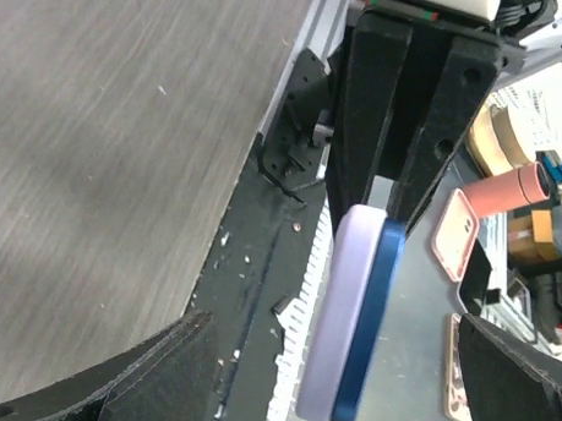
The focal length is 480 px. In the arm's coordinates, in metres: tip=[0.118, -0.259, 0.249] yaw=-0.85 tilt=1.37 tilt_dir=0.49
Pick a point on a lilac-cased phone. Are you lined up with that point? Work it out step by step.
Lilac-cased phone: pixel (359, 235)
Going straight down, the gripper lands at: (337, 315)
Error right in the picture ≈ -0.001 m
Error up in the picture ≈ 0.025 m
Picture right, in the arm's axes = (cos(yaw), sin(yaw)) = (cos(-0.85), sin(-0.85)) = (0.660, -0.751)
Picture up, in the arm's axes = (-sin(yaw), cos(yaw)) = (0.751, 0.660)
Move = error right × picture right + error up × picture up = -0.001 × (0.660, -0.751) + 0.025 × (0.751, 0.660) = (0.018, 0.017) m
Goal = tip + move = (0.118, -0.259) + (0.018, 0.017) = (0.136, -0.242) m
Distance to move = √(0.018² + 0.017²) = 0.025 m
Lined up (within 0.02 m)? 0.025 ≥ 0.02, so no
